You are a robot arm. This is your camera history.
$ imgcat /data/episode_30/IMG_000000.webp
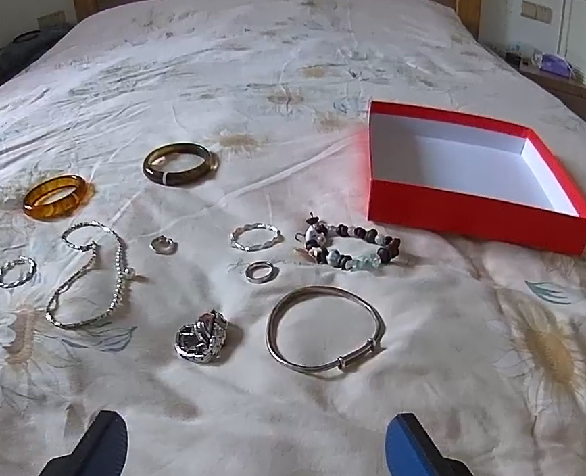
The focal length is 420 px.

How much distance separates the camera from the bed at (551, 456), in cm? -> 17.4 cm
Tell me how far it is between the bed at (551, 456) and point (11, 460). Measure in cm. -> 29.4 cm
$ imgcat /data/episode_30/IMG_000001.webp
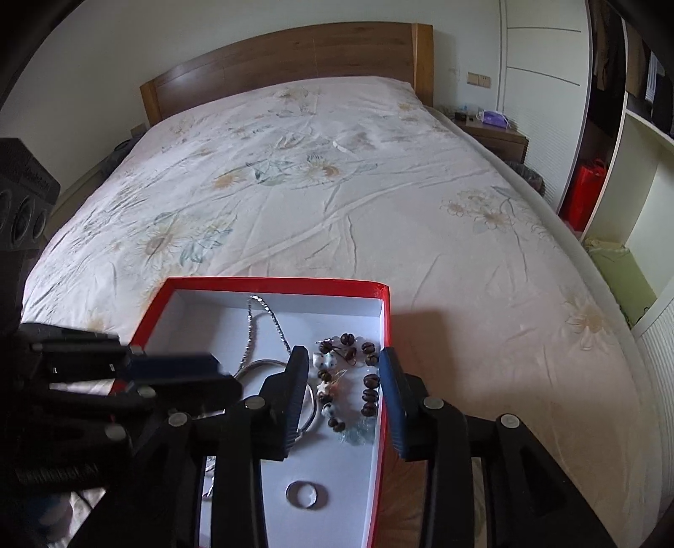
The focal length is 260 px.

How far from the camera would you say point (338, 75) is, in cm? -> 108.2 cm
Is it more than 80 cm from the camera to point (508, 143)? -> Yes
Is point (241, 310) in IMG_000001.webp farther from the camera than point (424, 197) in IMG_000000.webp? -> No
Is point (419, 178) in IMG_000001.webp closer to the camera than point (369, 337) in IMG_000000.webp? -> No
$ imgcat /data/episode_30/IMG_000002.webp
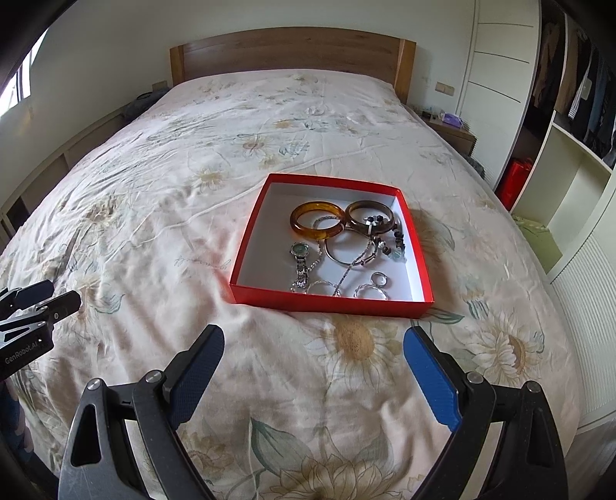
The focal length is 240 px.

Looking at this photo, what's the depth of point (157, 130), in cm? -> 66.5 cm
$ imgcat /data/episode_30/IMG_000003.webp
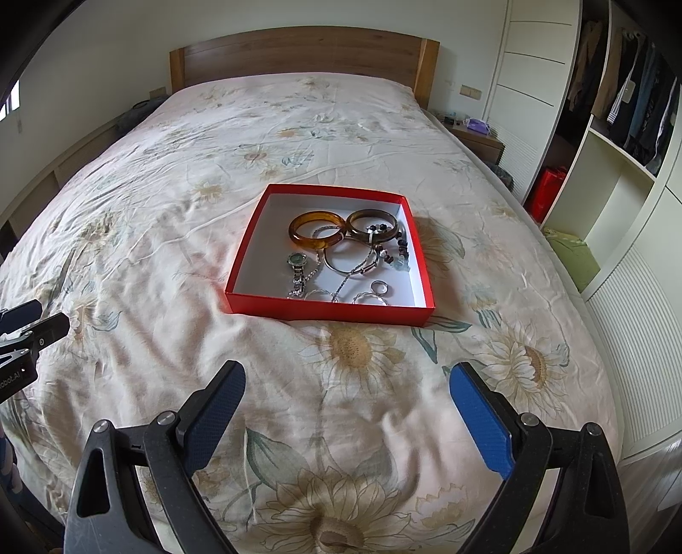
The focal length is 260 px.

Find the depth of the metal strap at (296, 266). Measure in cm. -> 30.0 cm
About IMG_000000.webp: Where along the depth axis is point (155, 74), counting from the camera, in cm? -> 75.1 cm
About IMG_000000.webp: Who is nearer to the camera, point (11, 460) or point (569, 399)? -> Point (11, 460)
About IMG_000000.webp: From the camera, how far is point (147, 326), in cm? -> 25.1 cm
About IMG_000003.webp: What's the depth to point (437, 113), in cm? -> 149.5 cm
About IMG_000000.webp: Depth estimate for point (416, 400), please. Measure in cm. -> 20.2 cm
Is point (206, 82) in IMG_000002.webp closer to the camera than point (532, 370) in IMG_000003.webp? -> No
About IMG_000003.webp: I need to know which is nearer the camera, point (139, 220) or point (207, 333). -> Point (207, 333)
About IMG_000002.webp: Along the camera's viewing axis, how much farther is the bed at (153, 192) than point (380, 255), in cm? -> 8.1 cm
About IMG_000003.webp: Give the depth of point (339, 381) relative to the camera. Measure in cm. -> 21.9 cm
